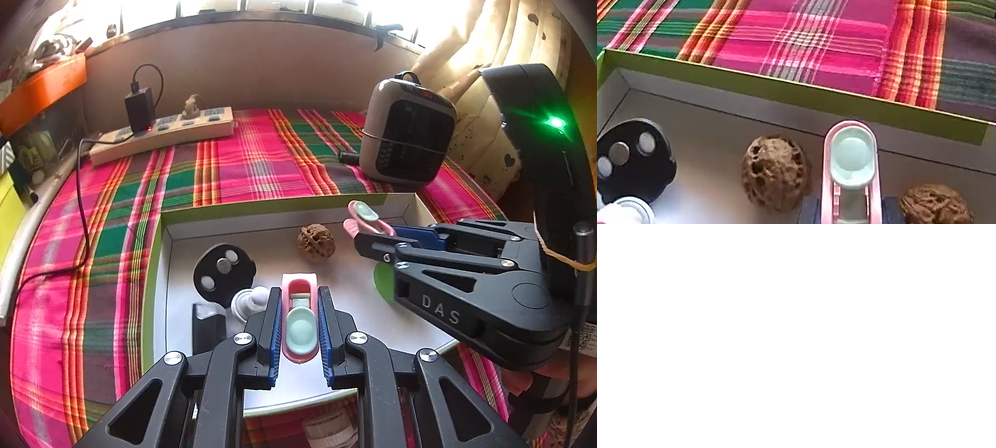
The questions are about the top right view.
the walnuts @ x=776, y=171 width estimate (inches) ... 1.1
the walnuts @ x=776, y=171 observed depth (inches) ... 5.6
